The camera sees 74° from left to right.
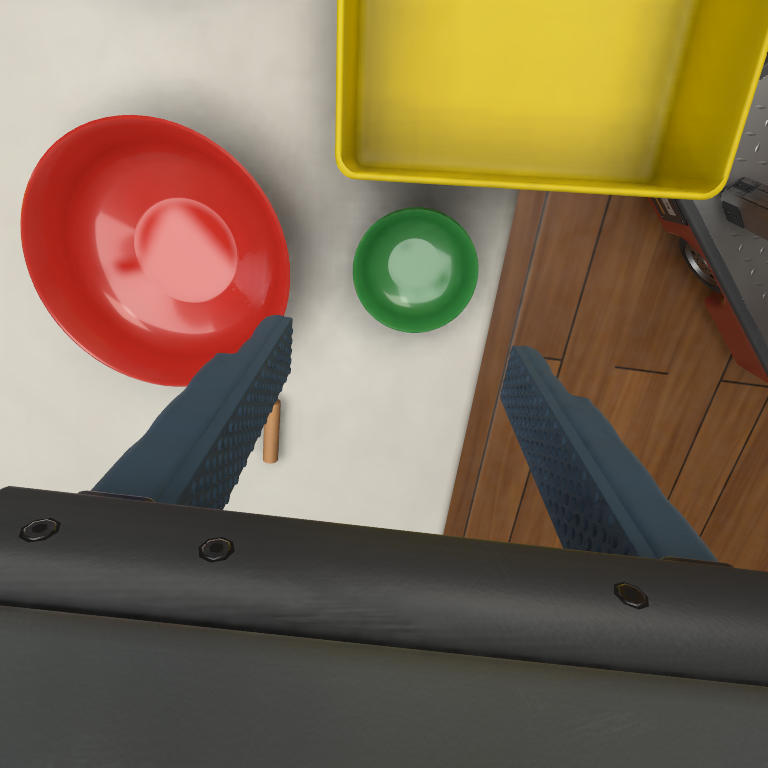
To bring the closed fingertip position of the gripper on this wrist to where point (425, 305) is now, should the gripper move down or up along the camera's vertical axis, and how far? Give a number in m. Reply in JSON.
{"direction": "up", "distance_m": 0.051}

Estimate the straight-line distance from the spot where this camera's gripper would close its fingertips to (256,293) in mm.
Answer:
222

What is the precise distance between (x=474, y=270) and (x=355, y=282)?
86 millimetres

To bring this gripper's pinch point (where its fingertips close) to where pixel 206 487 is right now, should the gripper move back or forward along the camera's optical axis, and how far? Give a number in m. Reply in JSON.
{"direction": "back", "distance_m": 0.095}

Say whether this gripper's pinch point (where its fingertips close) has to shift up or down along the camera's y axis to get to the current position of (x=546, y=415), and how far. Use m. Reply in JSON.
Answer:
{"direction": "down", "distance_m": 0.020}

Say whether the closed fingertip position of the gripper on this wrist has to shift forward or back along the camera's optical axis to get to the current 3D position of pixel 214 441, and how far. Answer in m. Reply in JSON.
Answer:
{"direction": "back", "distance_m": 0.093}

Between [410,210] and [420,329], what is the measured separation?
8.5 cm

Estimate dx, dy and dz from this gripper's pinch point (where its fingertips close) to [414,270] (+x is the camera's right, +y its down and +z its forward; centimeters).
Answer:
(1.7, -7.7, 18.5)

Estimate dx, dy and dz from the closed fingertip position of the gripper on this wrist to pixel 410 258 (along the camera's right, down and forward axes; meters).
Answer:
(0.014, -0.085, 0.181)

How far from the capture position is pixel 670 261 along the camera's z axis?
1.12m

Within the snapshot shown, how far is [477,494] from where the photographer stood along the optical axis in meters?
1.40

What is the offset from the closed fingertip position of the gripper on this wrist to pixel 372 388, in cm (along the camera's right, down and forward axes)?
(-1.6, 1.4, 23.5)

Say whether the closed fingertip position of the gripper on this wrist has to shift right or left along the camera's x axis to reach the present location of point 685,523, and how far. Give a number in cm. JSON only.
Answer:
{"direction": "right", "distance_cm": 5.7}

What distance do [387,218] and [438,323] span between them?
84mm

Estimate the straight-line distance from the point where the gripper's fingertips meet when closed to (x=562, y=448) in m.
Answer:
0.09

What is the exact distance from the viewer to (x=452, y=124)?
13.91 inches

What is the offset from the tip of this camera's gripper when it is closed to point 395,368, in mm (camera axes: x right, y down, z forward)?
(4, -3, 227)

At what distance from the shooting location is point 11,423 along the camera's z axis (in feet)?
1.54

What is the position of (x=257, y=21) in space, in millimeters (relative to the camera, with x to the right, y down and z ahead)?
(-83, -238, 335)

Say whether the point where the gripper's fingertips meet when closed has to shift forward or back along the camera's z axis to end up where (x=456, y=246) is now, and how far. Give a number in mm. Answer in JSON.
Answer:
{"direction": "forward", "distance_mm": 170}
